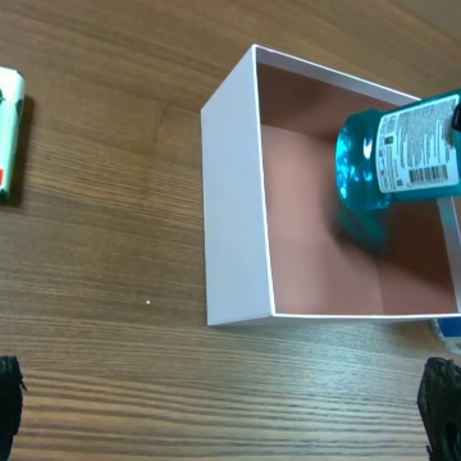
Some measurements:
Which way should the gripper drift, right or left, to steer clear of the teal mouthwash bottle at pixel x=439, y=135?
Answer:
left
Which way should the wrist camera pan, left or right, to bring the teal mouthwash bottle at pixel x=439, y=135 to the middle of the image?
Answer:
right
